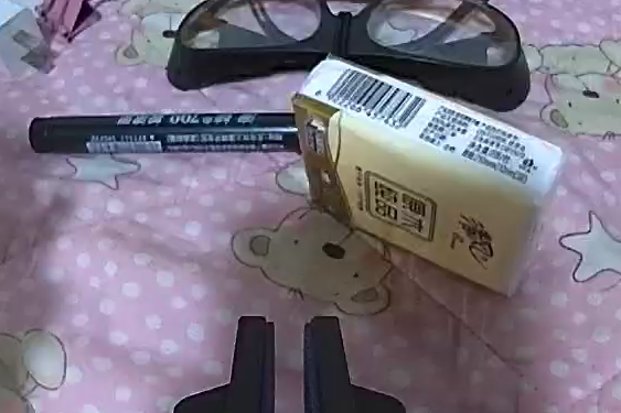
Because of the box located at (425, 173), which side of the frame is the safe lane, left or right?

Left

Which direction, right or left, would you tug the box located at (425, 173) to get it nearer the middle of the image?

Left

